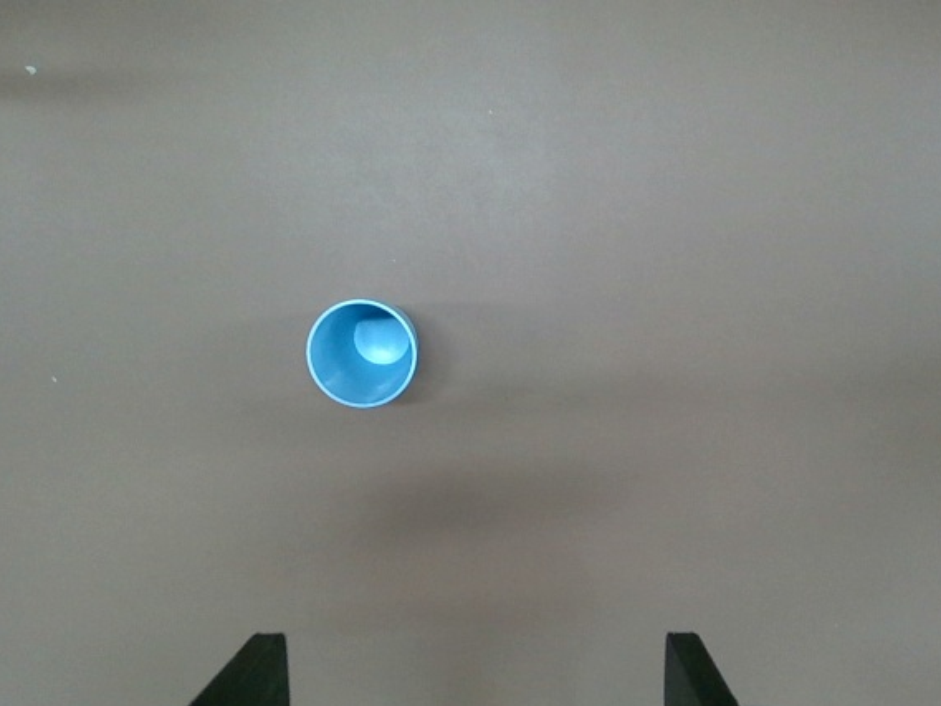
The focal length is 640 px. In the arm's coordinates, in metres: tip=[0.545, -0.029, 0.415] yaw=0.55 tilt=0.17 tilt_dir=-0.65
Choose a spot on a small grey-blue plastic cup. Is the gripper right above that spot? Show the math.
Small grey-blue plastic cup: pixel (361, 348)
Spot straight below the gripper: (478, 357)
Error right in the image ≈ -0.102 m
Error up in the image ≈ 0.012 m
Image right, in the arm's axes = (cos(yaw), sin(yaw)) = (cos(0.55), sin(0.55)) = (0.853, 0.523)
Image up, in the arm's axes = (-sin(yaw), cos(yaw)) = (-0.523, 0.853)
Move = error right * image right + error up * image up = -0.102 * (0.853, 0.523) + 0.012 * (-0.523, 0.853) = (-0.093, -0.043) m
Goal = tip + move = (0.545, -0.029) + (-0.093, -0.043) = (0.452, -0.072) m
Distance to move = sqrt((-0.093)^2 + (-0.043)^2) = 0.102 m
Lined up (within 0.02 m)? 0.102 >= 0.02, so no
